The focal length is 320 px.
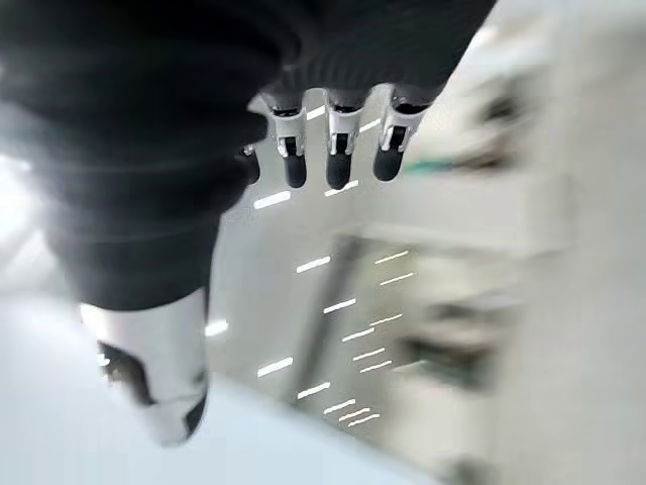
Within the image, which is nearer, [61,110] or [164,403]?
[61,110]

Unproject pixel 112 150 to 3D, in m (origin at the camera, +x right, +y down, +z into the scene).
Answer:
(-0.030, -0.016, 0.049)

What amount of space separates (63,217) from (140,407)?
62 mm

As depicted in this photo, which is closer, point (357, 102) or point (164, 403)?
point (164, 403)

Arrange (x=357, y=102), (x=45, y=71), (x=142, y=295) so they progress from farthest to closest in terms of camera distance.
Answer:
(x=357, y=102) > (x=142, y=295) > (x=45, y=71)

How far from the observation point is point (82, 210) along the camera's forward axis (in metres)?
0.06

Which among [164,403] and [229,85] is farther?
[164,403]

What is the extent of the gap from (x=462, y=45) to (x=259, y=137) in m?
0.05

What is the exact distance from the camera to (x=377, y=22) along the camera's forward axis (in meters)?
0.06

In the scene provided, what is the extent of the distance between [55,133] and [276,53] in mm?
37

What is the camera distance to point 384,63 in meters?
0.07

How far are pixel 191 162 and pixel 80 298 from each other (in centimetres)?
4.3

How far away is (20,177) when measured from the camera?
0.691 feet

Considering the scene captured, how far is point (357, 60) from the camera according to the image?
0.07 meters

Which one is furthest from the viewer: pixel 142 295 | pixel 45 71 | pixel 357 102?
pixel 357 102

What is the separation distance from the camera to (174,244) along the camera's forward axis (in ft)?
0.21

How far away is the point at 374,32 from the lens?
0.207 feet

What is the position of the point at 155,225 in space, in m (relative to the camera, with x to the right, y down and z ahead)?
(-0.028, -0.006, 0.059)

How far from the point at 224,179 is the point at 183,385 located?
0.208 feet

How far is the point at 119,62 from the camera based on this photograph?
1.69 inches

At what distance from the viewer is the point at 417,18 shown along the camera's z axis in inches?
2.49

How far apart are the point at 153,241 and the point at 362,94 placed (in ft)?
0.39

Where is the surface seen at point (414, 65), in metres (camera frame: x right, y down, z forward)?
(0.025, -0.046, 0.076)
